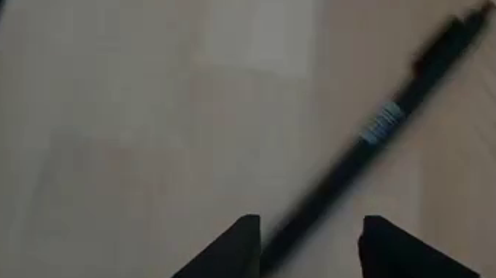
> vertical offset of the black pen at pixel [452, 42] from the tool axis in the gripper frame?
up 33 mm
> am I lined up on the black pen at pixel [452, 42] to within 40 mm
no
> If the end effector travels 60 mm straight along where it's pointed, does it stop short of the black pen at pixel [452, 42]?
yes
